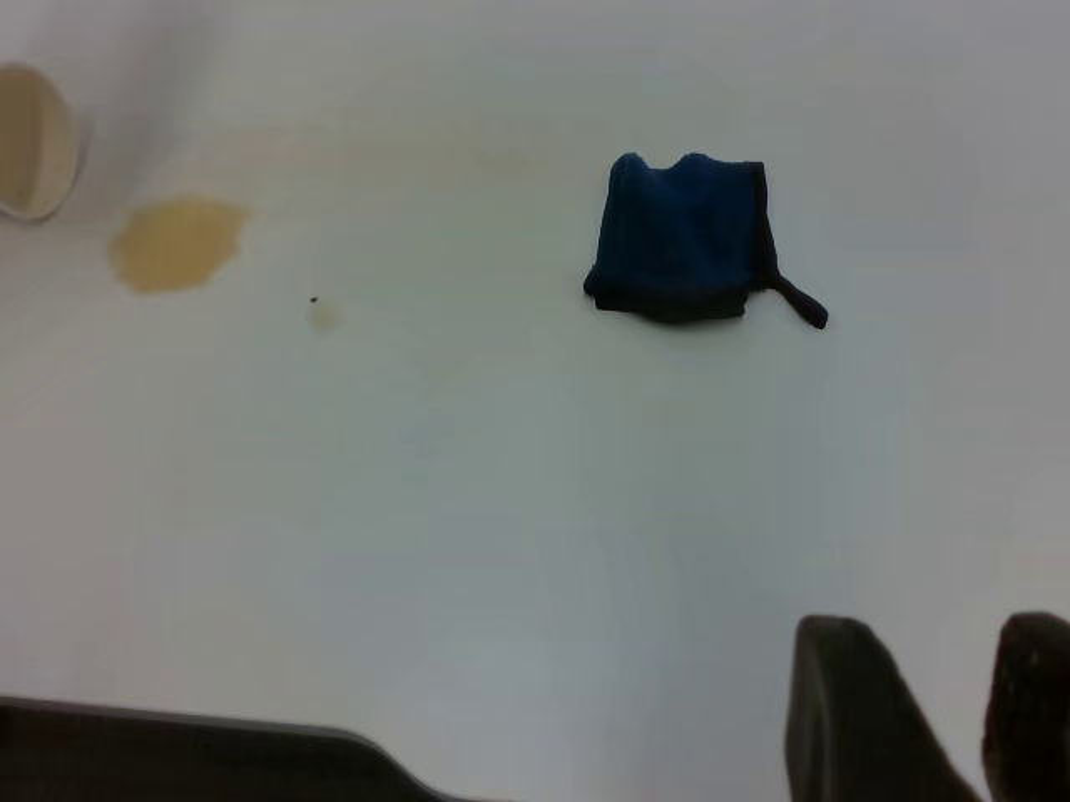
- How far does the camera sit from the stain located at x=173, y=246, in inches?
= 24.6
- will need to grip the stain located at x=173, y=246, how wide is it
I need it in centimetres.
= 7.8
